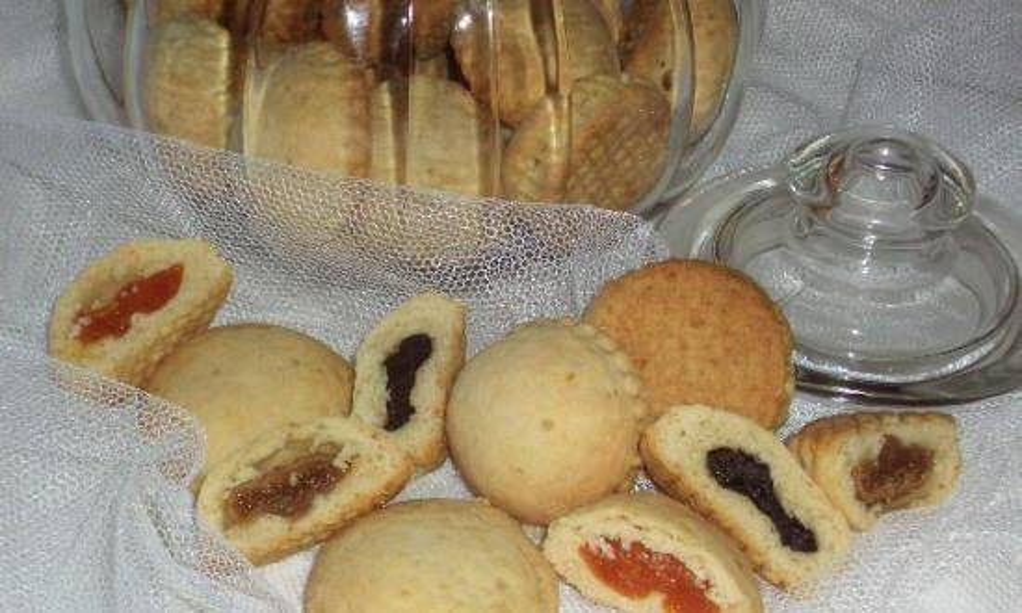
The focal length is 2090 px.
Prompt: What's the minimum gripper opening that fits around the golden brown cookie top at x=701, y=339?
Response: Roughly 54 millimeters.

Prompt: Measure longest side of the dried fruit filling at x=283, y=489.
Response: I make the dried fruit filling at x=283, y=489 about 29 millimeters.

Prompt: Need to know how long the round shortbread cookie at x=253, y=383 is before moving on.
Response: My estimate is 52 millimeters.

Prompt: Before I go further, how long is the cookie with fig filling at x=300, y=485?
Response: 50 millimeters or so.

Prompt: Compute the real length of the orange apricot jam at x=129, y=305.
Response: It measures roughly 32 millimeters.

